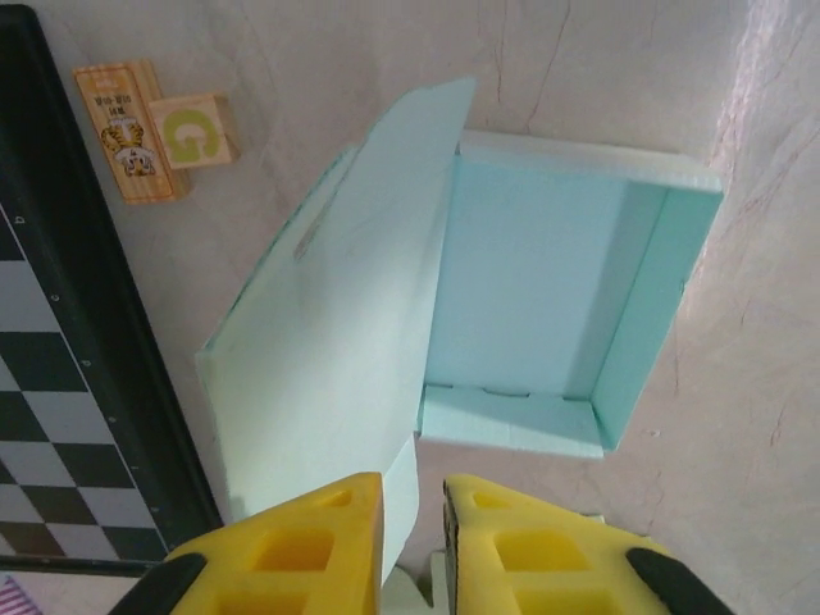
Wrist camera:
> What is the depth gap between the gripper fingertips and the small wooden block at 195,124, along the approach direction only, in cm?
Approximately 16.2 cm.
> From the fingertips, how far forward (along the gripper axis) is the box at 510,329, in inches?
Approximately 6.9 in.
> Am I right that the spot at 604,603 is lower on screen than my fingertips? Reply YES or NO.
YES.
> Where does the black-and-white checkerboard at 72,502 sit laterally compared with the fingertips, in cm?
21.9 cm to the left.
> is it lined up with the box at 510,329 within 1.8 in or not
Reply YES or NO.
NO.
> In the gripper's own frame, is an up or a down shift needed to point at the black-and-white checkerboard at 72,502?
Down.
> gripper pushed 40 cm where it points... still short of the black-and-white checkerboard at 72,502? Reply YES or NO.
NO.
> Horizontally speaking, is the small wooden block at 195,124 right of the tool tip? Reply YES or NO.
NO.
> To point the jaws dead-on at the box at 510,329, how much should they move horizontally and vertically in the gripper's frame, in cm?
5.6 cm to the right / 5.9 cm down.
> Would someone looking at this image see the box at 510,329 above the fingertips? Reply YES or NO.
YES.
